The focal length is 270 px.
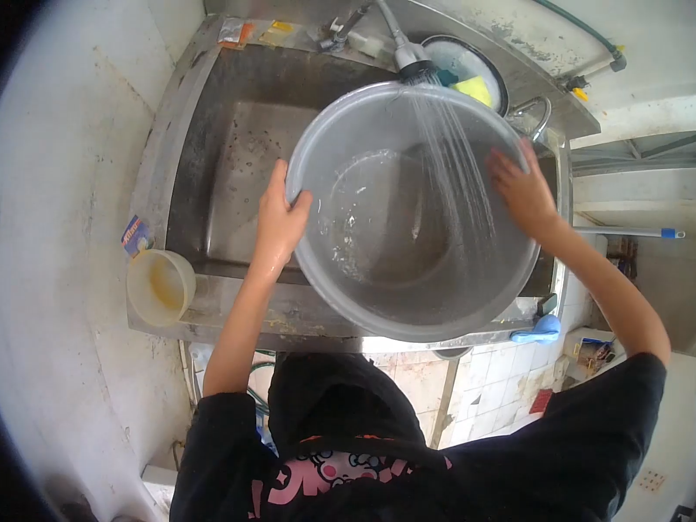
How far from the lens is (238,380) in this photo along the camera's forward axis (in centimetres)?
30.0

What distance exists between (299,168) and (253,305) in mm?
162

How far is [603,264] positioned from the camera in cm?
20.3

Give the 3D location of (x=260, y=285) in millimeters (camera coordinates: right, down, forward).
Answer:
(-92, 26, 268)

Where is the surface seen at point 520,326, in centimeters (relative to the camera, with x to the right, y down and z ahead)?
(47.7, 19.1, 62.3)

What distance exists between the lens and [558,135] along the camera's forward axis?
0.635 metres

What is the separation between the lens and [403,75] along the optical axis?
268 millimetres

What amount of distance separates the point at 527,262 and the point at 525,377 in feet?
7.200

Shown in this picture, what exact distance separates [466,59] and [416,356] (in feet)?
4.895

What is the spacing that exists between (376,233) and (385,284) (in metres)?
0.103

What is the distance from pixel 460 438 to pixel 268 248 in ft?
7.171

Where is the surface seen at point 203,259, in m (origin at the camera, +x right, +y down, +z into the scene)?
(-0.421, -0.003, 0.697)

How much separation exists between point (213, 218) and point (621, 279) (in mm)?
870

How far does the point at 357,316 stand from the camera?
302mm

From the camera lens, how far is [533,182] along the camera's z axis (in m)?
0.296

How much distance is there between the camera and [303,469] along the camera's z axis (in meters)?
0.185

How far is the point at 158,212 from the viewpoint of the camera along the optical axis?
0.401 metres

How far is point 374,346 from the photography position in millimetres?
1489
